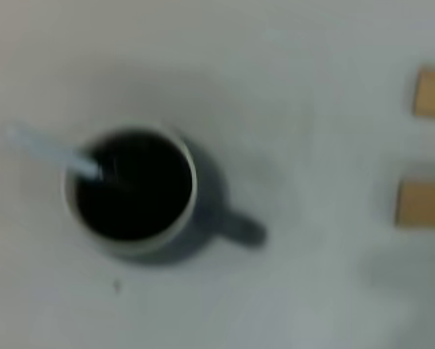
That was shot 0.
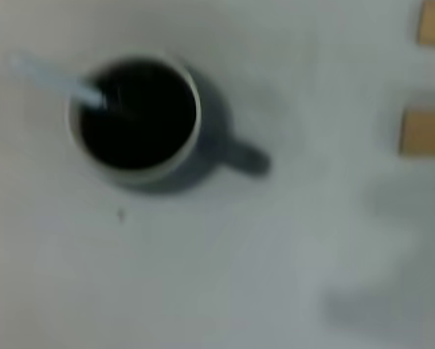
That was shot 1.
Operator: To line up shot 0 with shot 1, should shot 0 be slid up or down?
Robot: Up.
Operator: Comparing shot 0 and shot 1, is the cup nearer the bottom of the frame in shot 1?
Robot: No.
